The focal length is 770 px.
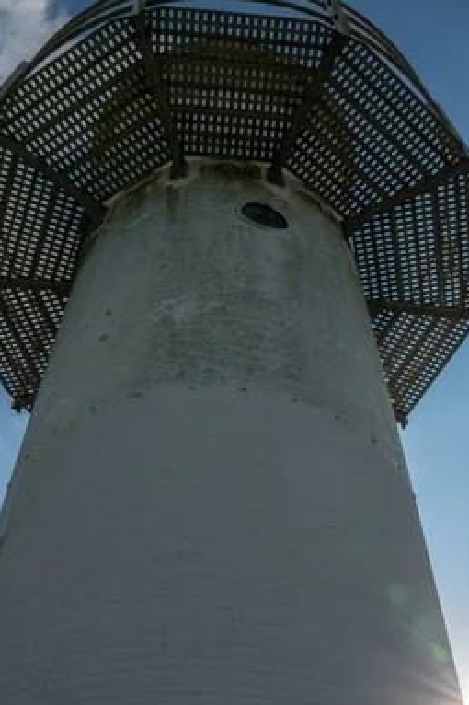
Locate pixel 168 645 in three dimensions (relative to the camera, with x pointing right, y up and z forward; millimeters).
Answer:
(-388, -1711, 4411)

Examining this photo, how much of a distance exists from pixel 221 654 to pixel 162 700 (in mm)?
431

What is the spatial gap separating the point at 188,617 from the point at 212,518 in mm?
780

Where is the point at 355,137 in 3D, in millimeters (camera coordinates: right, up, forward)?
(1466, 2579, 9450)

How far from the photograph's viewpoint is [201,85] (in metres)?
8.90

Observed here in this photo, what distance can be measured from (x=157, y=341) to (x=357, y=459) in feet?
6.62

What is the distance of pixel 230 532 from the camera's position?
509cm

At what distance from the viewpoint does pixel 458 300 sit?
1107cm

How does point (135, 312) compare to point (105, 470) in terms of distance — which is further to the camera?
point (135, 312)

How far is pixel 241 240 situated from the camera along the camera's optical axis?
8.03m

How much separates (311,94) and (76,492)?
5.40 metres

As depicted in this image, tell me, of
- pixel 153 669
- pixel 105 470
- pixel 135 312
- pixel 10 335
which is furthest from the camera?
pixel 10 335

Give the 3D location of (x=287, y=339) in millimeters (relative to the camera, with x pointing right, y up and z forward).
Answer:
(477, 111, 6879)

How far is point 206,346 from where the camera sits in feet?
21.7

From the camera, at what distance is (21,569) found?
5501mm

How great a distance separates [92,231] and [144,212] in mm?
1278

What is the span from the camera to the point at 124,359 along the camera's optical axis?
22.1 ft

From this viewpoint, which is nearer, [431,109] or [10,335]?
[431,109]

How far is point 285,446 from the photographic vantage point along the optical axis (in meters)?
5.83

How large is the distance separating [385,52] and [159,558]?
22.5ft

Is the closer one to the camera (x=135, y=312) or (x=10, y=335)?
(x=135, y=312)

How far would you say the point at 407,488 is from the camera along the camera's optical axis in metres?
6.60

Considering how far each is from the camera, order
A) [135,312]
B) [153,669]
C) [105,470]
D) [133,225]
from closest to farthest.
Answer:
[153,669] < [105,470] < [135,312] < [133,225]
